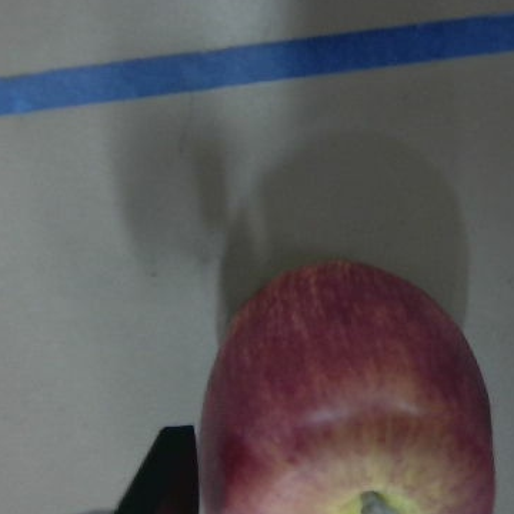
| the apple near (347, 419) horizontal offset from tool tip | 1 centimeter to the left. |
